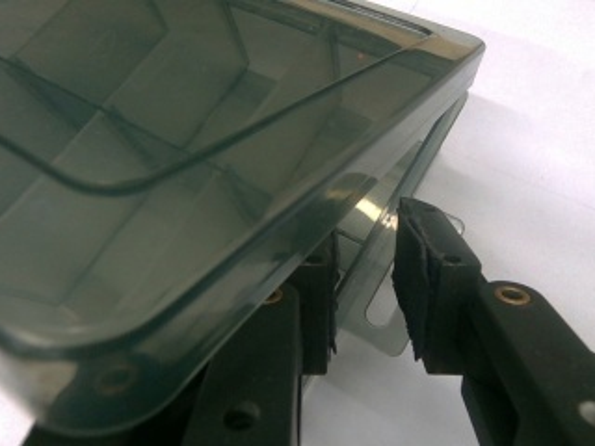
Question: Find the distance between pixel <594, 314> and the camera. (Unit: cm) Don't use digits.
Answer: Twelve centimetres.

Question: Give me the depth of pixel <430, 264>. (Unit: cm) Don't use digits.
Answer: Seven centimetres.

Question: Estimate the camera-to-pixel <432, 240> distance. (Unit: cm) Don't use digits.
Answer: Eight centimetres.

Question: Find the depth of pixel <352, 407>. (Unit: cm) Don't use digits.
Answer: Twelve centimetres.

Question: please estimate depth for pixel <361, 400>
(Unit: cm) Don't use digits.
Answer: Twelve centimetres.

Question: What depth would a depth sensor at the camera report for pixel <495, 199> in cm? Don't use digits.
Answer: Fourteen centimetres.

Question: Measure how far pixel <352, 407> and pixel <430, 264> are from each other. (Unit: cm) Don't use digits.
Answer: Seven centimetres.

